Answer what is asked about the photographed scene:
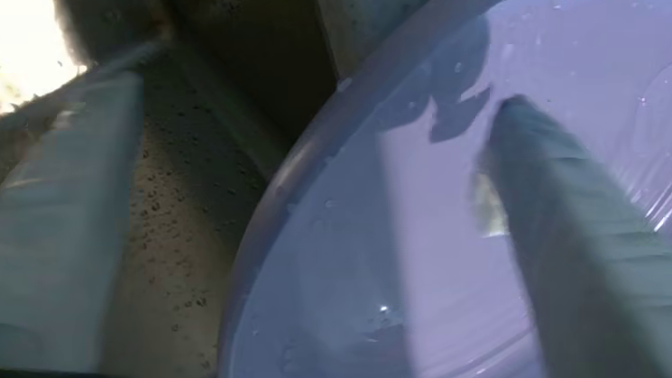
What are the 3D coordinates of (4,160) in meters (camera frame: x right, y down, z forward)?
(-0.200, -0.017, 0.326)

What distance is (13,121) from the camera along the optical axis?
331mm

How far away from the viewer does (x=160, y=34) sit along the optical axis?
345mm

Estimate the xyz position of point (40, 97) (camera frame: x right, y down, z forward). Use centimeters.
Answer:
(-18.1, -5.5, 33.2)

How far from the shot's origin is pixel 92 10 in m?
0.320

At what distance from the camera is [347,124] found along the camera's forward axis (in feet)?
0.390

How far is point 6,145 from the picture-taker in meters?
0.329

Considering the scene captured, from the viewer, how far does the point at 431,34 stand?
0.388 feet

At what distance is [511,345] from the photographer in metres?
0.226

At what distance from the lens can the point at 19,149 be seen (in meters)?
0.330

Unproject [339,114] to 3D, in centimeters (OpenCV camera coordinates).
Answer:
(0.0, -1.5, 11.9)

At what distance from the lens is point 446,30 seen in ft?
0.389
